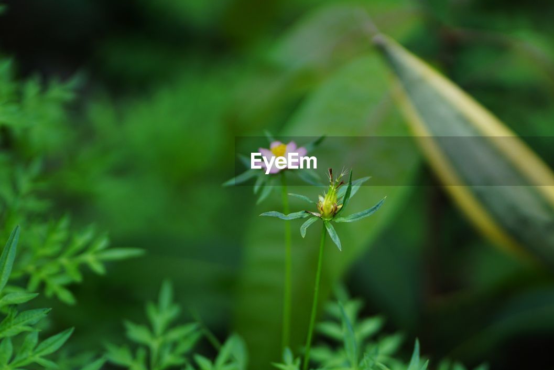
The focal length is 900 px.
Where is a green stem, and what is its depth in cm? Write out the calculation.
Pixel: (286, 271)
Opposite edges: (282, 171), (288, 346)
Apparent size = sqrt((288 - 282)^2 + (346 - 171)^2) = 175 px
Real size: about 5.8 cm
Depth = focal length * real size / apparent size = 900 * 5.8 / 175 = 29.8 cm
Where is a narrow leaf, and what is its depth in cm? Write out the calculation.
Pixel: (361, 213)
Opposite edges: (338, 222), (386, 198)
Apparent size = sqrt((386 - 338)^2 + (222 - 198)^2) = 54 px
Real size: about 1.5 cm
Depth = focal length * real size / apparent size = 900 * 1.5 / 54 = 25.0 cm
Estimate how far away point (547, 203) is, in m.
0.39
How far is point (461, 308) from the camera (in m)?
0.53
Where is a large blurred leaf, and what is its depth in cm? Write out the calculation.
Pixel: (265, 239)
Opposite edges: (252, 368), (383, 67)
Apparent size = sqrt((383 - 252)^2 + (368 - 67)^2) = 328 px
Real size: about 15.6 cm
Depth = focal length * real size / apparent size = 900 * 15.6 / 328 = 42.8 cm
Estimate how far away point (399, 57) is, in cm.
40.8
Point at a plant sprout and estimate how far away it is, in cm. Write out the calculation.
Pixel: (265, 190)
Opposite edges: (269, 134), (287, 346)
Apparent size = sqrt((287 - 269)^2 + (346 - 134)^2) = 213 px
Real size: about 6.9 cm
Depth = focal length * real size / apparent size = 900 * 6.9 / 213 = 29.2 cm
